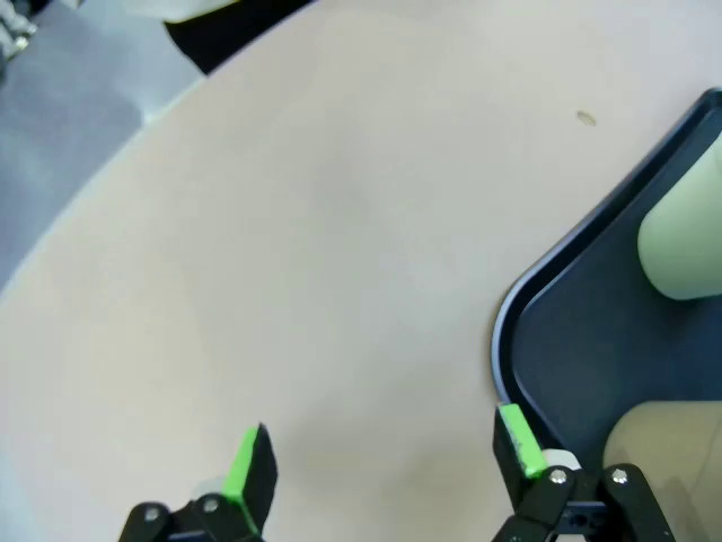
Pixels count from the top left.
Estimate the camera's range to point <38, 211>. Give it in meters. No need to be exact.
1.49 m
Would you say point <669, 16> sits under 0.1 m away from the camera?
no
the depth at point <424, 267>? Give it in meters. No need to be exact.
0.25 m
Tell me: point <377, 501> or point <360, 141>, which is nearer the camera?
point <377, 501>
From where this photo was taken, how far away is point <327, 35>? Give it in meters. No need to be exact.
0.30 m
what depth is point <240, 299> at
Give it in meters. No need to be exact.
0.27 m
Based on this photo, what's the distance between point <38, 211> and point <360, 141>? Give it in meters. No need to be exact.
1.94 m
